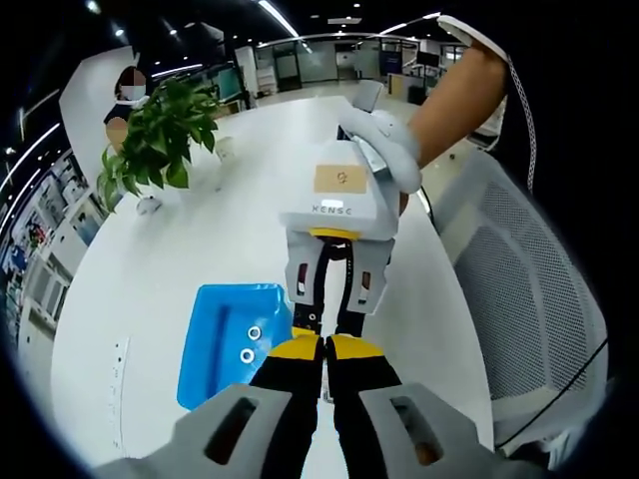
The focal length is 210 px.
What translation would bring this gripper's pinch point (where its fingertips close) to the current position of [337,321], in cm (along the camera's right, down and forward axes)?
(0.8, 1.0, 5.2)

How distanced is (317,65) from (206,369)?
7146 mm

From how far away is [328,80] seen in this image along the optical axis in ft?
16.89

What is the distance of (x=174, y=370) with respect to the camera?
8.05 inches

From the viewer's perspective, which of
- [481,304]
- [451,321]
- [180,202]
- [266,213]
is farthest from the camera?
[180,202]

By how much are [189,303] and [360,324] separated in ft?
0.93

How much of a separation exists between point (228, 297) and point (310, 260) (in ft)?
0.53

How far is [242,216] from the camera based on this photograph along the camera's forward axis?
1.374 feet

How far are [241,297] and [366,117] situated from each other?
25.0cm

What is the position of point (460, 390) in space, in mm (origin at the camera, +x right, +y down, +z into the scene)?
(166, 183, 165)

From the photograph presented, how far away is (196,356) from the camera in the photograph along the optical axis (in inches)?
7.64

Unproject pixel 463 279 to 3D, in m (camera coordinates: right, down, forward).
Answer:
(0.258, 0.073, 0.323)

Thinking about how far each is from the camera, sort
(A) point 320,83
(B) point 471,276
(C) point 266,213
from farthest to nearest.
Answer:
(A) point 320,83 → (C) point 266,213 → (B) point 471,276

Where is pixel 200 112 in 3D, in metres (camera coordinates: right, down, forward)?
(-0.288, -0.298, 0.360)

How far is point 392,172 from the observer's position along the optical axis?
0.10 meters

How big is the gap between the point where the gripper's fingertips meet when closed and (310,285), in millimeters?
61

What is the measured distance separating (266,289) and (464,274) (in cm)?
34.0

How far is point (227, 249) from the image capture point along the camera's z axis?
1.174ft

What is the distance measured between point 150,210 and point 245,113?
1.13 m

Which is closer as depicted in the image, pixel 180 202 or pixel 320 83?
pixel 180 202

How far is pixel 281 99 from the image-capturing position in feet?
13.75

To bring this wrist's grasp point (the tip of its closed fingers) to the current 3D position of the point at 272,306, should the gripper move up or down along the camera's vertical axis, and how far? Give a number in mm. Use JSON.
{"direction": "down", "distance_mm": 30}

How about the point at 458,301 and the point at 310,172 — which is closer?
the point at 310,172

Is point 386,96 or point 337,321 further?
point 386,96

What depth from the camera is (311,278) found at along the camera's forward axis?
0.17 meters

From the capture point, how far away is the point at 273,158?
59.4 cm

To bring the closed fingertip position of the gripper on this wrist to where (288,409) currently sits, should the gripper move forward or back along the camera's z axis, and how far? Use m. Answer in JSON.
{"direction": "back", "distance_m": 0.069}
